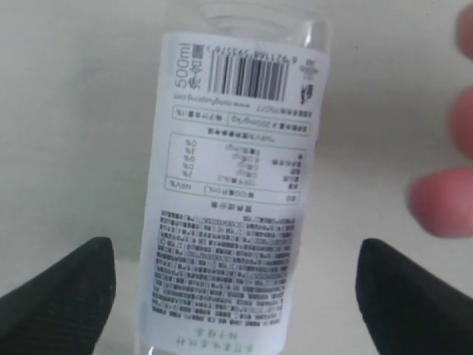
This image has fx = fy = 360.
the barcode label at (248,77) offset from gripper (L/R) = right: 0.5 centimeters
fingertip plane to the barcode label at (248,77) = 1.8 centimeters
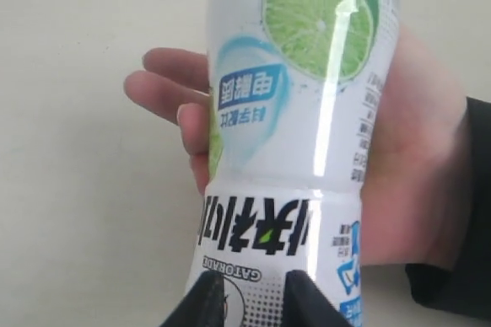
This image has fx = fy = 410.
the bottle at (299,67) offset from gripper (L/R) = right: 1.4 centimeters
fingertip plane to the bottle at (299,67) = 1.6 centimeters
